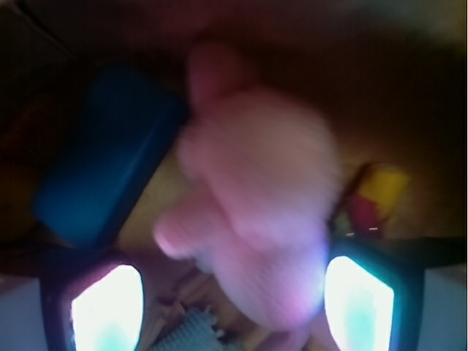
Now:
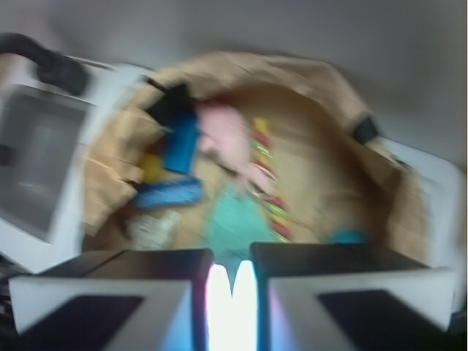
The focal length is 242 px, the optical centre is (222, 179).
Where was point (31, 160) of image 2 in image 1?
out of view
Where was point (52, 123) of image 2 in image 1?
out of view
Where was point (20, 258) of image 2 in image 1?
out of view
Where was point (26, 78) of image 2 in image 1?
out of view
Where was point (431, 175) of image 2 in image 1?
out of view
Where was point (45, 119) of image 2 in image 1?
out of view
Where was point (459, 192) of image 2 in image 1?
out of view
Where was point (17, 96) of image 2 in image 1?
out of view
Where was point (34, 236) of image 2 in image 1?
out of view
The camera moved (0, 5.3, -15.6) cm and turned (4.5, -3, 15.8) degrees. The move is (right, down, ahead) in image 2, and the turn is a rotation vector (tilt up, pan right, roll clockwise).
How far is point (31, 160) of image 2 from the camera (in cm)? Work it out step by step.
Same point in image 1: out of view, so can't triangulate
Depth ≈ 31.8 cm
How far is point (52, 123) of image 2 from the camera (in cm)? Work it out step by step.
Same point in image 1: out of view, so can't triangulate
Depth ≈ 31.8 cm
